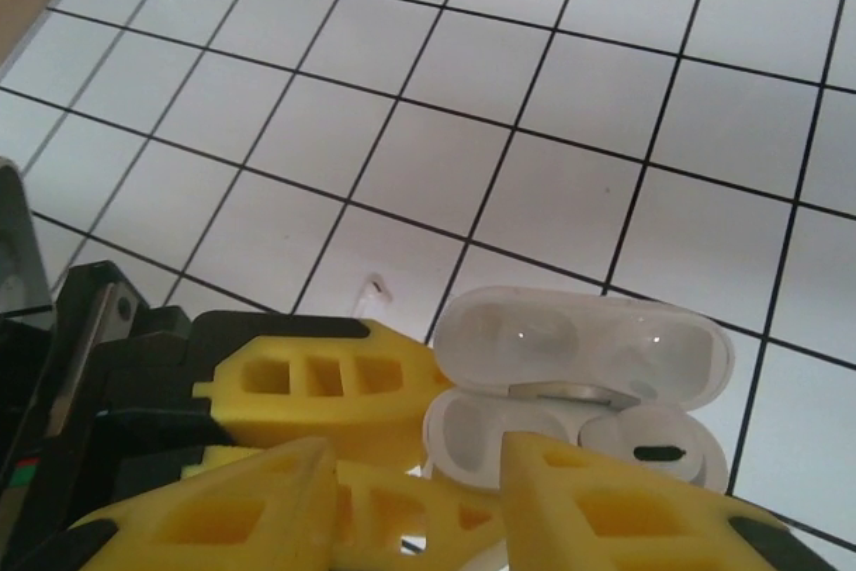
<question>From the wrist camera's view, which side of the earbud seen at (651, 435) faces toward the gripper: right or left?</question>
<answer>left</answer>
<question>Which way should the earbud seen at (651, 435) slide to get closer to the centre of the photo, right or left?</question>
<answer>left</answer>
